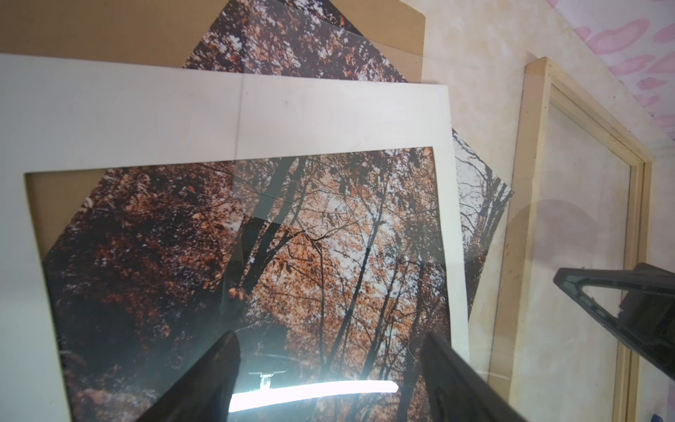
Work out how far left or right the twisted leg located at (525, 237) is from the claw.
I can't find the twisted leg in this picture.
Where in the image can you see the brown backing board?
(91, 28)
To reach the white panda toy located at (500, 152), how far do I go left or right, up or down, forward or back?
The camera can't see the white panda toy from here.
